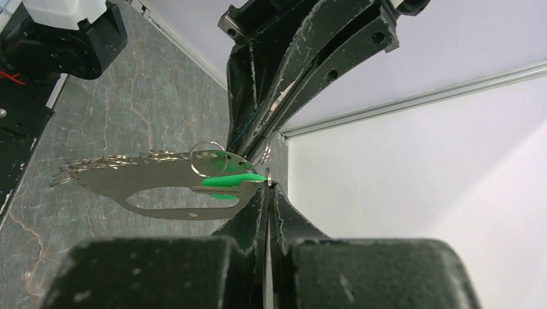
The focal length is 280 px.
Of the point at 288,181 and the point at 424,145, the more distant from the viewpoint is the point at 288,181.
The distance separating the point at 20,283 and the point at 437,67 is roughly 0.95 m.
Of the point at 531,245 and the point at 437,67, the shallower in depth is the point at 531,245.
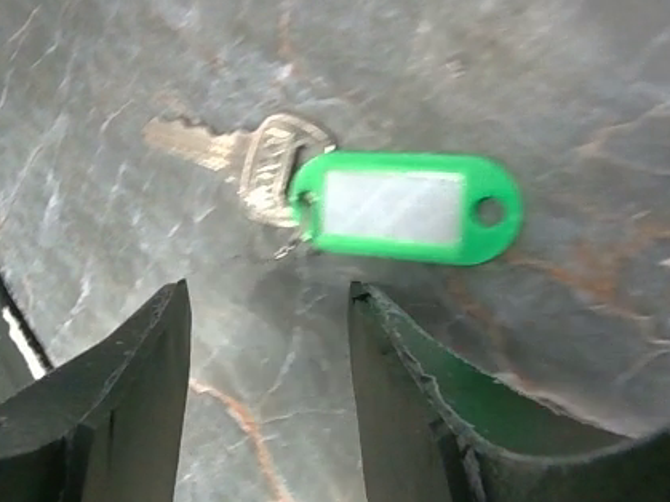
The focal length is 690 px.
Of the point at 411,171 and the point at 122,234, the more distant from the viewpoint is the point at 122,234.
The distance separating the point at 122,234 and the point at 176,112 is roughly 0.04 m.
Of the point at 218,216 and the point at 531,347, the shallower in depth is the point at 531,347.
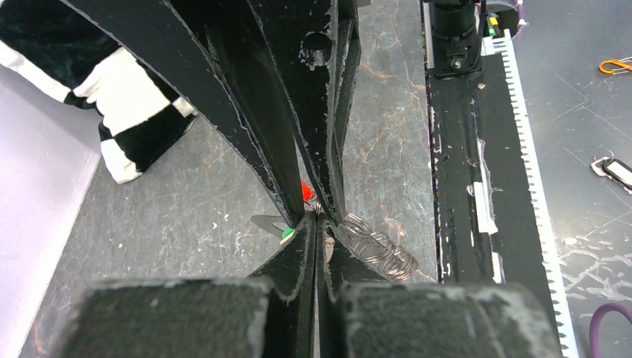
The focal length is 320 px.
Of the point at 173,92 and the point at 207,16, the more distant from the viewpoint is the point at 173,92.
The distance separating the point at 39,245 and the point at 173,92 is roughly 0.41 m.
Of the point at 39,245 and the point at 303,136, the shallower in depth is the point at 303,136.
